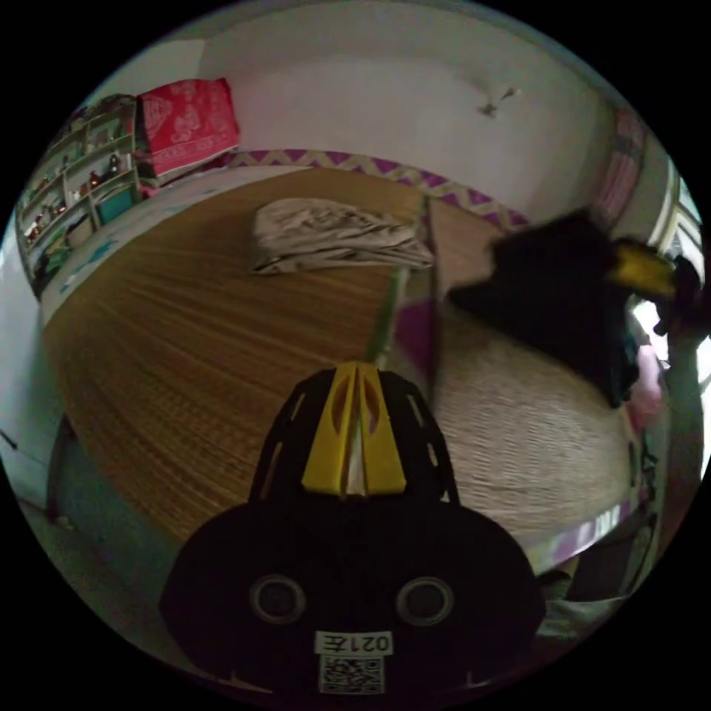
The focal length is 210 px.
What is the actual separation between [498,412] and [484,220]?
1.86m

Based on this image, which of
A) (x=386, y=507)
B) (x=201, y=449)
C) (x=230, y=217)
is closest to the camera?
(x=386, y=507)

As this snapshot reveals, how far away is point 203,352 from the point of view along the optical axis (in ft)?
0.93

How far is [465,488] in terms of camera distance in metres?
0.26

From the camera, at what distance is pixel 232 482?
198mm

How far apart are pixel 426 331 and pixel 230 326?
386 millimetres

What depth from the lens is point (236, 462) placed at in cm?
21.3

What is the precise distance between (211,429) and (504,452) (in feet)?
1.53

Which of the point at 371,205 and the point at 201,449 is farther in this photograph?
the point at 371,205

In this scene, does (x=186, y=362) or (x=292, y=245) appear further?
(x=292, y=245)

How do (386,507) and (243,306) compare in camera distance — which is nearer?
(386,507)

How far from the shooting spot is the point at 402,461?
0.223 feet

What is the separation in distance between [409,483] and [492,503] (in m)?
0.33

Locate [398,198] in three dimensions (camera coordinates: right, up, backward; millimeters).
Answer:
(233, 987, -1025)

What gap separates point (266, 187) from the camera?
2.705 feet

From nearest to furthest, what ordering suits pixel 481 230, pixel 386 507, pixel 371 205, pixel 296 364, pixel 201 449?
pixel 386 507 → pixel 201 449 → pixel 296 364 → pixel 371 205 → pixel 481 230

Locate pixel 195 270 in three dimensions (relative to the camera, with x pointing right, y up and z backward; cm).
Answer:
(-40.6, 22.2, -38.7)

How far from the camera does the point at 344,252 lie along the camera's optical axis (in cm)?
46.2

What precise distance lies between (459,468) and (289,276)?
48.5 centimetres

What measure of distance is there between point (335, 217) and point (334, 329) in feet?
1.52

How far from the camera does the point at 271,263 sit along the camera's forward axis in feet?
1.26

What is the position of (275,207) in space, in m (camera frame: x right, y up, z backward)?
(-0.262, 0.472, -0.508)

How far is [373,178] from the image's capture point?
133.2 cm
